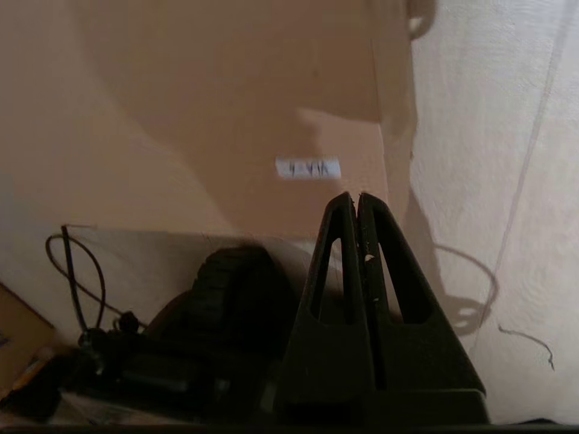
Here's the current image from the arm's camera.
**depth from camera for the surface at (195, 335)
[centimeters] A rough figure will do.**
49 cm.

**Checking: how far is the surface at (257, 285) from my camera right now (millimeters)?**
I'd estimate 542 mm.

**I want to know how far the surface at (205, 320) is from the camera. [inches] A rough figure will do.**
It's about 20 in away.

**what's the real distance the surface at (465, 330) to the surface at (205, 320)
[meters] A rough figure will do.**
0.37 m

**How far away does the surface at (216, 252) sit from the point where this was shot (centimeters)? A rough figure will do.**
Depth: 55 cm.

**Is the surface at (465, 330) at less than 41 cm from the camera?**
No.

